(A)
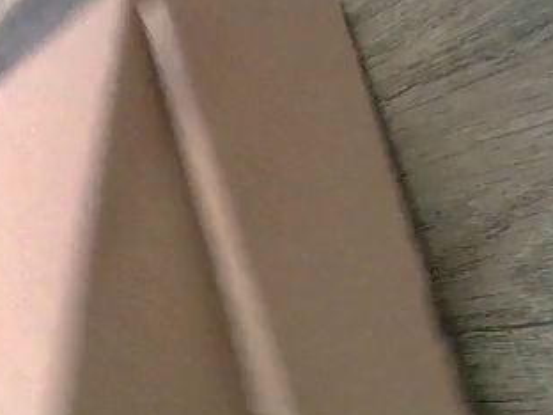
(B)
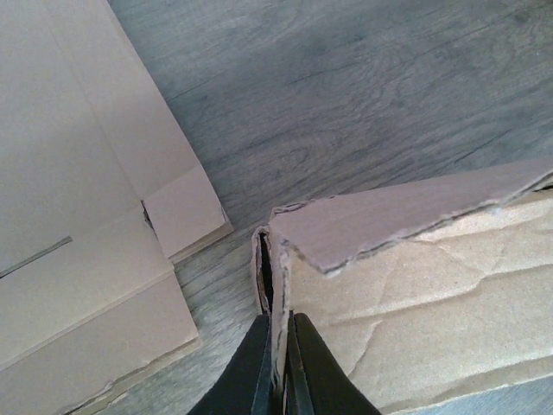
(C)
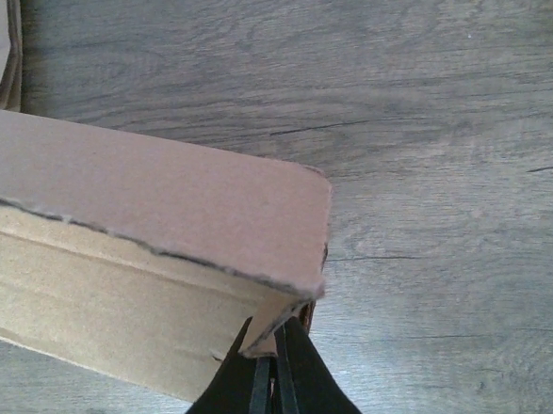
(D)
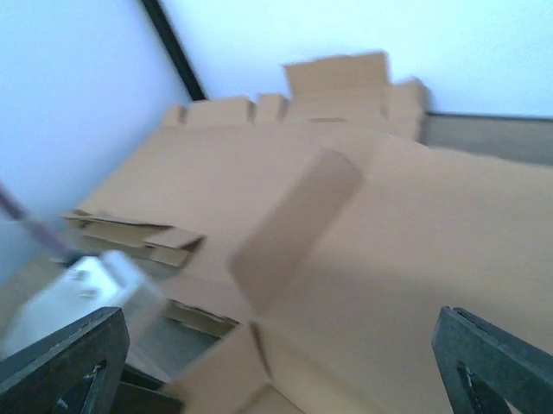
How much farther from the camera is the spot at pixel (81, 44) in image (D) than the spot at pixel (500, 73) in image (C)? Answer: 0.331 metres.
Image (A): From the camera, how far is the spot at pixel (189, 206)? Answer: 0.136 metres.
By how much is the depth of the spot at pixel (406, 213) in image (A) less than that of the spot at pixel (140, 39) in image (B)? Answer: 0.140 metres.
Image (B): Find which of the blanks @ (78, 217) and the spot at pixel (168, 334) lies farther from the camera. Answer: The blanks @ (78, 217).
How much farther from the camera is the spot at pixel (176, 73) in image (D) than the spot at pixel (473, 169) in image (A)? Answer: 0.605 metres.
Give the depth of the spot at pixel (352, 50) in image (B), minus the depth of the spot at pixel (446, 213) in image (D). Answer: 0.047 metres.
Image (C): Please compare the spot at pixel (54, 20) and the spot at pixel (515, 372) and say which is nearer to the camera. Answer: The spot at pixel (515, 372).
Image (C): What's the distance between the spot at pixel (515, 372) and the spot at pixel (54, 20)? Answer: 0.468 metres.
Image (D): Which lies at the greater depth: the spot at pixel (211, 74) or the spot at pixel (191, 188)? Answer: The spot at pixel (211, 74).
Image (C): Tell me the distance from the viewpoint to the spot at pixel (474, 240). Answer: 0.270 metres.
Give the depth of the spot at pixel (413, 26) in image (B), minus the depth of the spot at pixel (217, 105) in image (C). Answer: 0.054 metres.
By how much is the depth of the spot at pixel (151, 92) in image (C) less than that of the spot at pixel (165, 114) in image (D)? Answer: 0.430 metres.
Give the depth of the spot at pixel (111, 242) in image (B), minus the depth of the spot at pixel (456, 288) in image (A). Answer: 0.083 metres.
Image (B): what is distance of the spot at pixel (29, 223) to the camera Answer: 0.267 metres.
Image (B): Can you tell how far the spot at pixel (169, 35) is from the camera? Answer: 0.325 metres.
